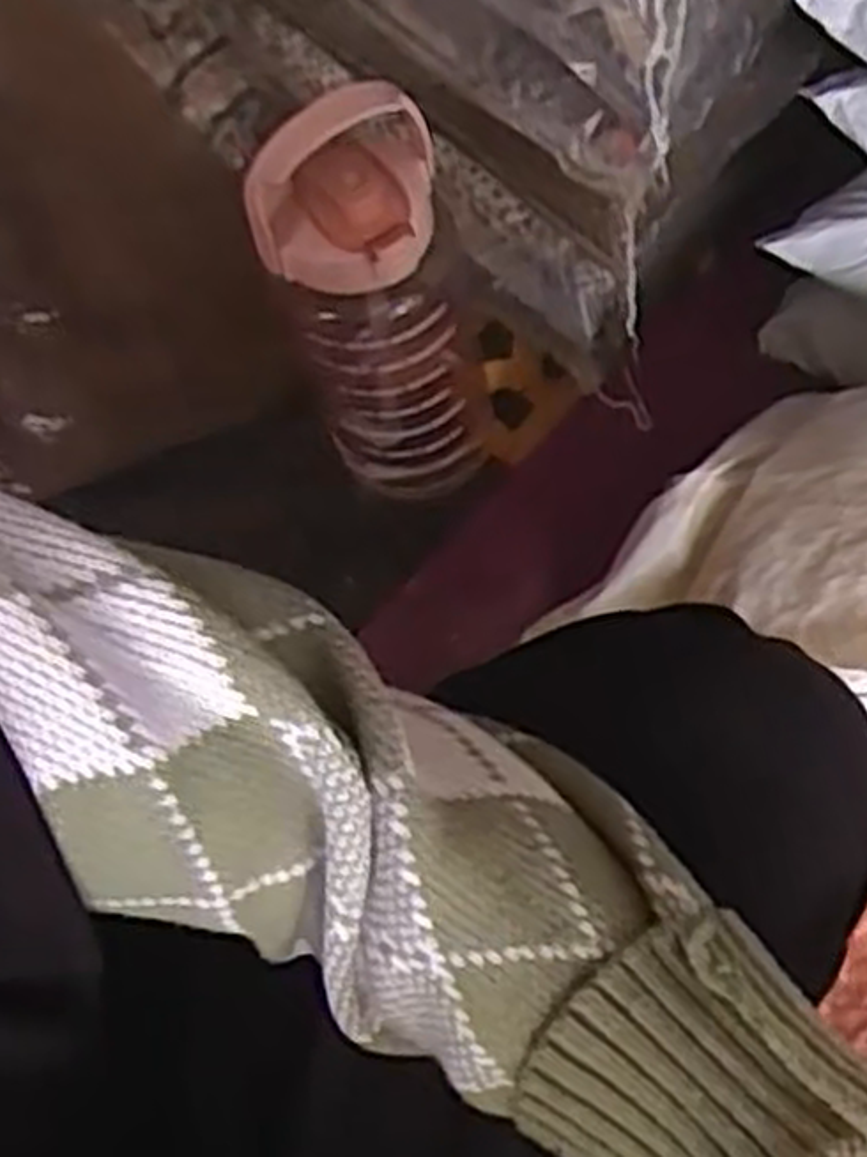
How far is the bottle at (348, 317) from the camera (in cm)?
78.0
